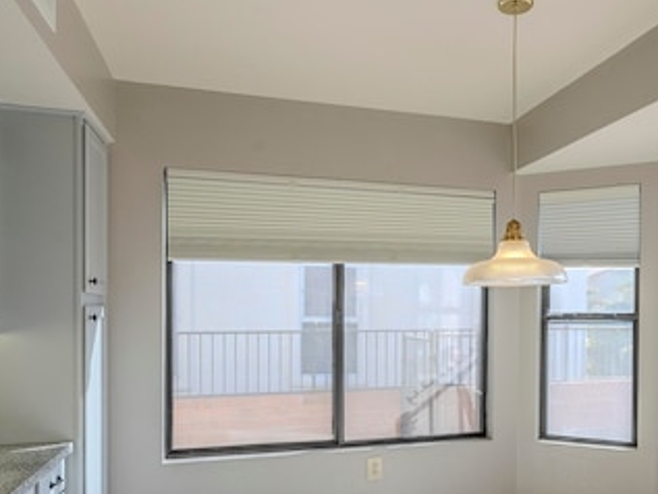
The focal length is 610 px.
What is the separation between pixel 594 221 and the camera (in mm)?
3539

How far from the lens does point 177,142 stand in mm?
3546

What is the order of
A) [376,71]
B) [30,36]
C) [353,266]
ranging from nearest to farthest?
[30,36], [376,71], [353,266]

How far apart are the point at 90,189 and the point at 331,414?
175 cm

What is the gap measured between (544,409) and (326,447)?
4.54 ft

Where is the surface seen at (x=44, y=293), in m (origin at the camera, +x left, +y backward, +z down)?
(1.18, -2.86, 0.21)

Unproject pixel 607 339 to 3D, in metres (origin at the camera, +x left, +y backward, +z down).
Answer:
(-1.70, -3.49, 0.56)

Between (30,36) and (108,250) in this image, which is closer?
(30,36)

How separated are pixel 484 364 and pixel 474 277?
5.48ft

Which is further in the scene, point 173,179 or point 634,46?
point 173,179

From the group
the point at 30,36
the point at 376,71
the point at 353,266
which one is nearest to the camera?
the point at 30,36

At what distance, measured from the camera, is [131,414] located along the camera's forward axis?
3391 mm

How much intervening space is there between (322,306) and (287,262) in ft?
1.14

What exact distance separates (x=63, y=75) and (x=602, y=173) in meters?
2.78

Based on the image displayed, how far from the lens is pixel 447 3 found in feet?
7.97

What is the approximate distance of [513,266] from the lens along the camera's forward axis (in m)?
2.19

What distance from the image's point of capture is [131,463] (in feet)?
11.1

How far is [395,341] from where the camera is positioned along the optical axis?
3.76m

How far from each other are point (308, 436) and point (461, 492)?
1.02 m

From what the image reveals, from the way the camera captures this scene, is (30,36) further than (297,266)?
No

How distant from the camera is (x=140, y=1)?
2.64 meters

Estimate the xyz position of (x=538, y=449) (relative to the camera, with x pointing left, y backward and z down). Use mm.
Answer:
(-1319, -3605, 1274)

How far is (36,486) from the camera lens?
243 centimetres
